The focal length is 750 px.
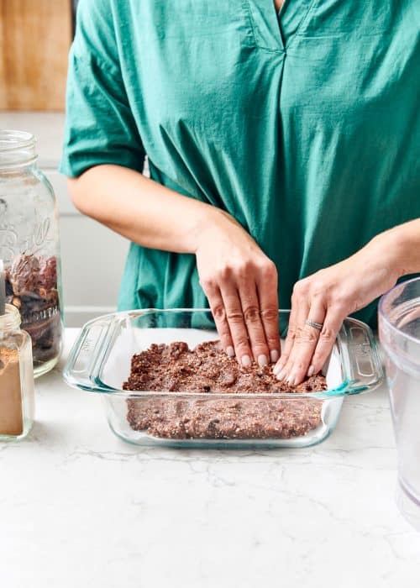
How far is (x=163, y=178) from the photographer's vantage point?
1.24m

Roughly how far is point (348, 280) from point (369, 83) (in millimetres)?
297

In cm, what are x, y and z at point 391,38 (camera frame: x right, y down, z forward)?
(25, -35, 104)

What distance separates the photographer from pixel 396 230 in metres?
1.00

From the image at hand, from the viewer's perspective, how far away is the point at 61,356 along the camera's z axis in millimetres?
1073

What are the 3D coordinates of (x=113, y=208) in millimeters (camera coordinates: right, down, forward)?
(-151, -133, 1174)

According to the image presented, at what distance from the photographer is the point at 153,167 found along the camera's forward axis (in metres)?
1.25

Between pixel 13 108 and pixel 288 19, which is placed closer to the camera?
pixel 288 19

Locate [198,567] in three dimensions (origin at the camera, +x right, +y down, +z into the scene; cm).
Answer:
(-1, 24, 67)

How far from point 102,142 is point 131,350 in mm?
368

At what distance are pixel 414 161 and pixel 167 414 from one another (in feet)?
1.75

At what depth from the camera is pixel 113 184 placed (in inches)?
46.3

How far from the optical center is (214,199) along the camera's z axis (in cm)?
119

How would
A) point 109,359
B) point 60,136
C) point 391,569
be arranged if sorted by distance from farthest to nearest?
point 60,136 > point 109,359 > point 391,569

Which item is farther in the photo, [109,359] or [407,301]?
[109,359]

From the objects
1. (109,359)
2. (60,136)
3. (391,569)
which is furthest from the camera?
(60,136)

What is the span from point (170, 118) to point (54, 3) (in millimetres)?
1399

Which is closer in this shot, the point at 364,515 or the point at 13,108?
the point at 364,515

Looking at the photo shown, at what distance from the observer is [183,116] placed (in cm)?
110

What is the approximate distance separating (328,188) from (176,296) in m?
0.31

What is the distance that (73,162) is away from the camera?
1.21 m

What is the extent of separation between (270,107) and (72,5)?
1.45 metres

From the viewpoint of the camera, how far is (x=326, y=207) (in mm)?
1117
